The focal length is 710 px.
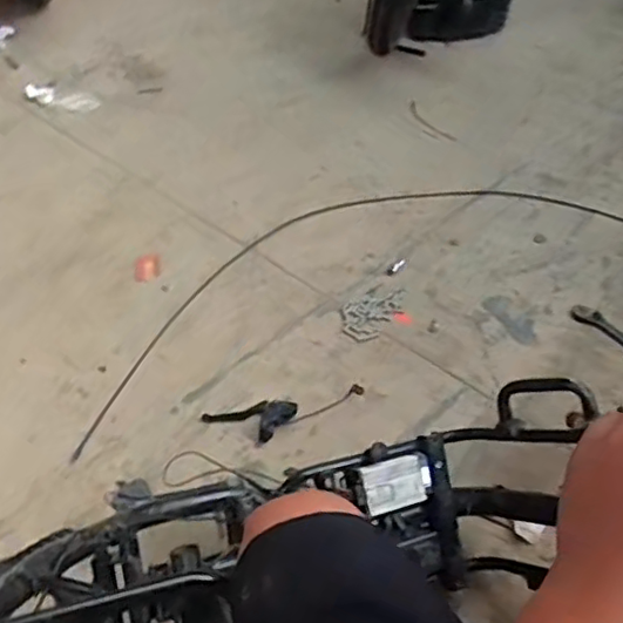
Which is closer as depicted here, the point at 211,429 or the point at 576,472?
the point at 576,472

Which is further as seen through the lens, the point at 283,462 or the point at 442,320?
the point at 442,320

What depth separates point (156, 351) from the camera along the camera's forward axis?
1.359 meters

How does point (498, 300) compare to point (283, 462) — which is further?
point (498, 300)

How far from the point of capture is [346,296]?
4.941ft

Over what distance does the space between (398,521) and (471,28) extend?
5.808ft

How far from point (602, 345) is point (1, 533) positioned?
1163 millimetres

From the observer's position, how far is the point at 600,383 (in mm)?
1415

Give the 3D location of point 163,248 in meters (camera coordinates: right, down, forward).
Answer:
(-0.324, -0.139, 1.548)

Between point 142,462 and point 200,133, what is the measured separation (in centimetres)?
91.3

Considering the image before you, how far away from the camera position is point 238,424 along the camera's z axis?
4.136 feet

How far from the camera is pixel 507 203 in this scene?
1.755 meters

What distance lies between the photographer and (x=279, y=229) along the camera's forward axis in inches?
64.52

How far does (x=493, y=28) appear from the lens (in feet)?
7.738

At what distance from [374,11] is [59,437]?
1.369 metres

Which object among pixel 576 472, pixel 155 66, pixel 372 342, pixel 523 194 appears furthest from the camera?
pixel 155 66

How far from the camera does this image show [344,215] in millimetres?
1684

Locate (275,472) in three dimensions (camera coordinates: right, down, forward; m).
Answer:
(-0.062, 0.270, 1.192)

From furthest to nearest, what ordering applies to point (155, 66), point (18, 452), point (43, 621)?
point (155, 66) > point (18, 452) > point (43, 621)

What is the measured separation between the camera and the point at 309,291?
1.511m

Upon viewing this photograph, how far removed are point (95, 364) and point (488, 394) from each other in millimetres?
742

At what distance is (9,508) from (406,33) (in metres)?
1.682

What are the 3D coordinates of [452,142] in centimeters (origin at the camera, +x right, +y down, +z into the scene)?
(37.7, -45.4, 193.7)
